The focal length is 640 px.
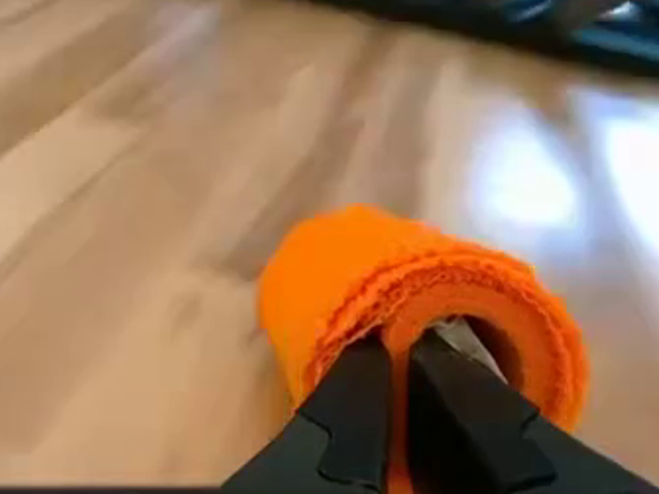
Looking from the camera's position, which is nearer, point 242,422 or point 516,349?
point 516,349

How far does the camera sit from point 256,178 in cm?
27.8

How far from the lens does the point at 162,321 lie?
0.664 ft

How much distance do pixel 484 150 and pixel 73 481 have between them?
0.260 metres

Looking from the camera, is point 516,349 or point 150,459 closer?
point 516,349

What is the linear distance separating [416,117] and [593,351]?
176 mm

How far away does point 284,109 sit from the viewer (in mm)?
338

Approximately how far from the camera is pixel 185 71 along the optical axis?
35.3 cm

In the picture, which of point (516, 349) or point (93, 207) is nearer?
point (516, 349)

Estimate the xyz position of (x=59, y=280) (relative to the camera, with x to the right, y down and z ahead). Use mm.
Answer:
(-89, 11, 209)

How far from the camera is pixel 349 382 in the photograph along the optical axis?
8.1 cm

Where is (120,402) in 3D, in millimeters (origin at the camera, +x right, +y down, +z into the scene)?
(-58, 43, 175)

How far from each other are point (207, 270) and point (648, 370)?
15.9 centimetres

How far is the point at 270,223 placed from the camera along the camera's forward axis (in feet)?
0.836

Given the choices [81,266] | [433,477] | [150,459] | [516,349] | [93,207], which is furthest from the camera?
[93,207]

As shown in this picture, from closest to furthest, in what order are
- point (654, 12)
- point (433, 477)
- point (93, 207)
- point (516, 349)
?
point (433, 477) → point (516, 349) → point (93, 207) → point (654, 12)

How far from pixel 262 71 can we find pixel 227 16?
0.089m

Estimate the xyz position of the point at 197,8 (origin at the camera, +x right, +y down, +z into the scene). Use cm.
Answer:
(-9.1, -16.4, 43.7)

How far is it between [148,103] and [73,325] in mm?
155

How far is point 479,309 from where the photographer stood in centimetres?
10.4

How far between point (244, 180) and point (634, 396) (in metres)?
0.172

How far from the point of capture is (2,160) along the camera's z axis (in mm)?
256

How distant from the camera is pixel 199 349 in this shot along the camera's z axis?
0.196 m
